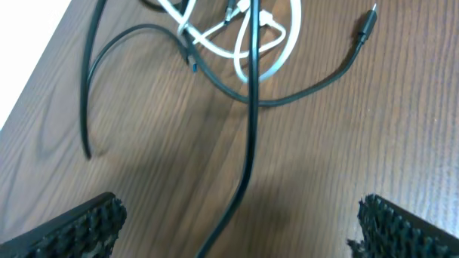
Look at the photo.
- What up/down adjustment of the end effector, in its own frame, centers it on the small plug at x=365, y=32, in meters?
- Up: 0.052 m
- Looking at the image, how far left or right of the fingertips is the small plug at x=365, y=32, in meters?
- Right: 0.097 m
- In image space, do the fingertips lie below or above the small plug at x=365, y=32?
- Below
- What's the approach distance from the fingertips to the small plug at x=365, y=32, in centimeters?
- 13.5 cm
